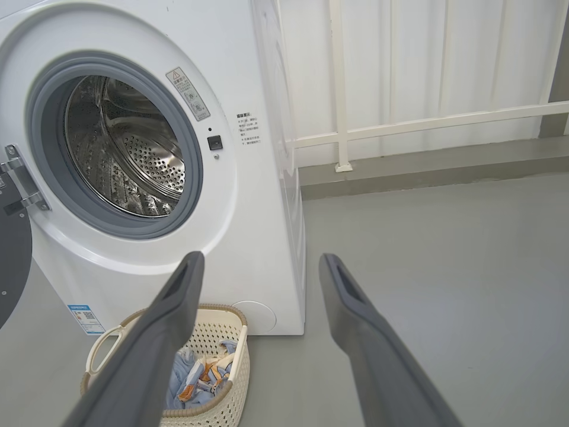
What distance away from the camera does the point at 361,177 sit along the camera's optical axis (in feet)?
4.090

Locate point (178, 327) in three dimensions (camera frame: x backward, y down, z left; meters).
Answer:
(-0.075, 0.030, 0.028)

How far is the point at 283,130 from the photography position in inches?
22.03

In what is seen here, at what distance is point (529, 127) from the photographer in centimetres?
127.6

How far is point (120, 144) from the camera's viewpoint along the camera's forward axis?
742 mm

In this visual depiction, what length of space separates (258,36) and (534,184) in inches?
48.23

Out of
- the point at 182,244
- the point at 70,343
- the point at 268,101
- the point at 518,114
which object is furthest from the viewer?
the point at 518,114

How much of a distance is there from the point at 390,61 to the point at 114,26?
103.7 centimetres

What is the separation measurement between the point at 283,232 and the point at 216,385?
290 mm

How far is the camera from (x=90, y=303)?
2.118ft

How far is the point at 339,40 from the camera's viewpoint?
41.47 inches

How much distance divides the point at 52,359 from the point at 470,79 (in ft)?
5.316

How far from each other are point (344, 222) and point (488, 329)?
0.541m

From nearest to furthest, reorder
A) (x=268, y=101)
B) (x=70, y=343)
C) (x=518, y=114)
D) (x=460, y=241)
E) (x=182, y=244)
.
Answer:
(x=268, y=101), (x=182, y=244), (x=70, y=343), (x=460, y=241), (x=518, y=114)

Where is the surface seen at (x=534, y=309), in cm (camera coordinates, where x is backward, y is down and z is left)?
(-65.3, 20.0, -52.1)

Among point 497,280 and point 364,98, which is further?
point 364,98

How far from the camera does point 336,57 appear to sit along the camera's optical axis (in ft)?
3.546

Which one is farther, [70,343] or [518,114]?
[518,114]

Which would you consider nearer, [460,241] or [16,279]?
[16,279]

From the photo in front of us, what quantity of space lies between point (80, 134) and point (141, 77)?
27.9cm

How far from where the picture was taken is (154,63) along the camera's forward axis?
0.402 meters

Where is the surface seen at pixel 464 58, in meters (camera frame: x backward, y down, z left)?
(-1.116, -0.565, -0.652)

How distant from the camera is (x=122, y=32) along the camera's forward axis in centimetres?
38.1
